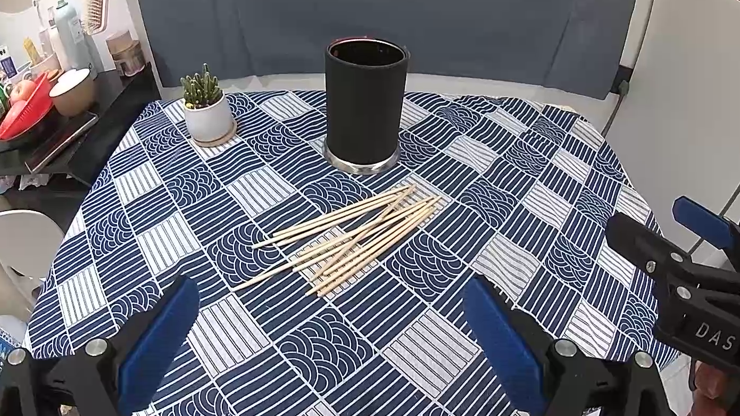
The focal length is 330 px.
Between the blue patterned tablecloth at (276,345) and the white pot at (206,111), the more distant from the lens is the white pot.
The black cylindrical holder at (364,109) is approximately 100 mm in width.
